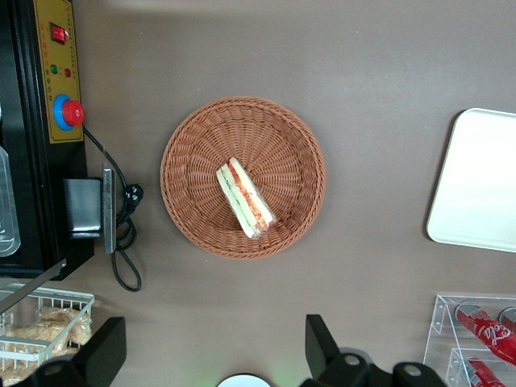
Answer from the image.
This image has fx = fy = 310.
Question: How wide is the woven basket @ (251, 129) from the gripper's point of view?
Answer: 289 mm

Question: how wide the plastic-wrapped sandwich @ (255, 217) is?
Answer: 53 mm

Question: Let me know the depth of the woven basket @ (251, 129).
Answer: 571 mm

